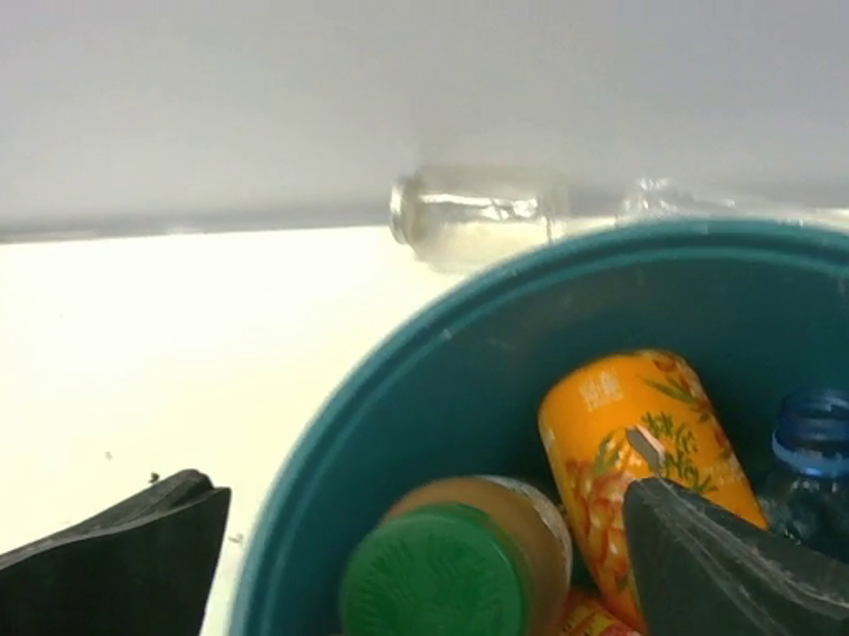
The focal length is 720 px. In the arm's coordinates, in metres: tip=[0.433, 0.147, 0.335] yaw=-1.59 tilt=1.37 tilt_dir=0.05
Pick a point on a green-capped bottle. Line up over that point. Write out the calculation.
Green-capped bottle: at (442, 598)
Where the gripper would land: (431, 496)
Gap right in the picture ≈ 0.001 m
Gap up in the picture ≈ -0.021 m
Picture right, in the arm's axes = (cos(yaw), sin(yaw)) = (cos(-1.59), sin(-1.59)) = (-0.019, -1.000)
Picture up, in the arm's axes = (-sin(yaw), cos(yaw)) = (1.000, -0.019)
Move = gap right × picture right + gap up × picture up = 0.001 × (-0.019, -1.000) + (-0.021) × (1.000, -0.019) = (-0.021, -0.001) m
Target = tip + move = (0.433, 0.147) + (-0.021, -0.001) = (0.412, 0.146) m
Distance to move = √((-0.021)² + (-0.001)²) = 0.021 m
Lined up to begin with (within 0.02 m)? 0.021 ≥ 0.02, so no
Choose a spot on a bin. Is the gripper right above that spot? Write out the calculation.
Bin: at (735, 314)
Where the gripper would land: (431, 496)
Gap right in the picture ≈ 0.079 m
Gap up in the picture ≈ 0.081 m
Picture right, in the arm's axes = (cos(yaw), sin(yaw)) = (cos(-1.59), sin(-1.59)) = (-0.019, -1.000)
Picture up, in the arm's axes = (-sin(yaw), cos(yaw)) = (1.000, -0.019)
Move = gap right × picture right + gap up × picture up = 0.079 × (-0.019, -1.000) + 0.081 × (1.000, -0.019) = (0.079, -0.081) m
Target = tip + move = (0.433, 0.147) + (0.079, -0.081) = (0.512, 0.066) m
Distance to move = √(0.079² + (-0.081)²) = 0.113 m
Lined up (within 0.02 m)? 0.113 ≥ 0.02, so no
